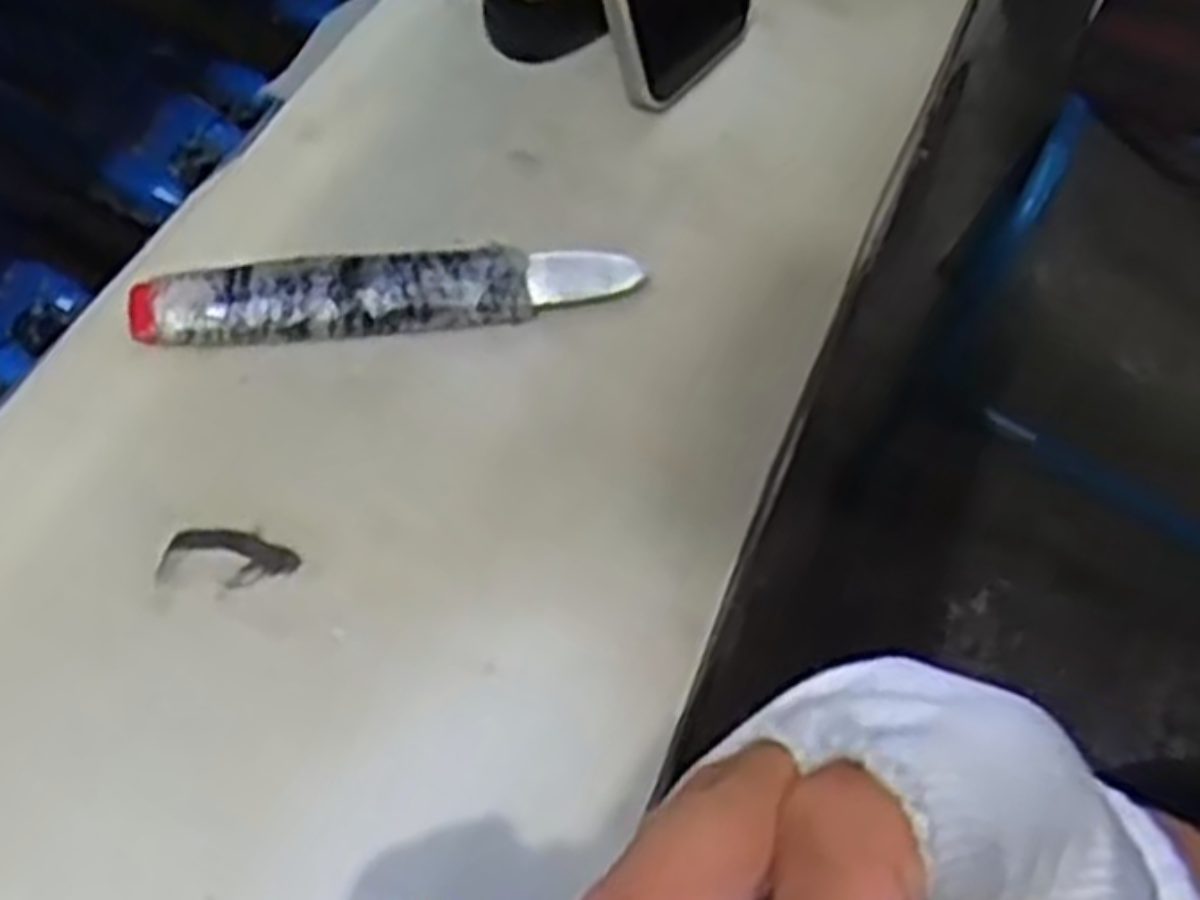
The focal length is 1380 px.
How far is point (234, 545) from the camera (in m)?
0.385
